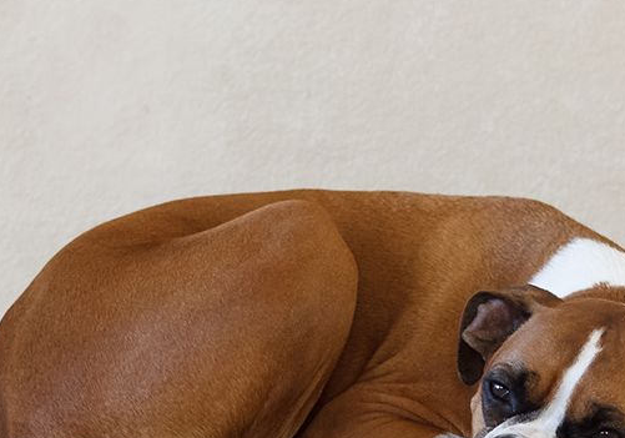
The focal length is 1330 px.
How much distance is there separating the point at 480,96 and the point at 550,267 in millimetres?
736

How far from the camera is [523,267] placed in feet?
10.3

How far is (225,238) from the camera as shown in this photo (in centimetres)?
285

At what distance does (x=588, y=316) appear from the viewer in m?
2.57

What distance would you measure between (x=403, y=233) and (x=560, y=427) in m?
0.91

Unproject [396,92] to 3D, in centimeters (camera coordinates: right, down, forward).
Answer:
(23, -34, 365)

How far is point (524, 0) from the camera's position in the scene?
3653 mm

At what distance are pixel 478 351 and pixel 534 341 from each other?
269 millimetres

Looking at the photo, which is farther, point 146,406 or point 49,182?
point 49,182

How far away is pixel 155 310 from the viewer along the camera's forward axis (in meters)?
2.77

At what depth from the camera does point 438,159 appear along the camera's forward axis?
3642 mm

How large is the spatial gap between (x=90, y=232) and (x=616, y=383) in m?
1.24

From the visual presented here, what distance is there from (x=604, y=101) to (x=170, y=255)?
1411mm

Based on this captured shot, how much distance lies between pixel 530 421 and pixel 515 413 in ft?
0.21

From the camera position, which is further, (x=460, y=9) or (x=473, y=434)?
(x=460, y=9)

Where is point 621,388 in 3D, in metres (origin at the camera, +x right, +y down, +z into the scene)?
(0.57, 0.31, 2.43)

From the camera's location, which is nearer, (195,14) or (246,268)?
(246,268)

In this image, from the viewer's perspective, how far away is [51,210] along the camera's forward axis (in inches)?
143

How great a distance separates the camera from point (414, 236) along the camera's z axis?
3.22m

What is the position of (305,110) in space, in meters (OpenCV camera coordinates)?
(-0.02, -0.29, 3.65)

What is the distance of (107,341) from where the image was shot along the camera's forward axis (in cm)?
276
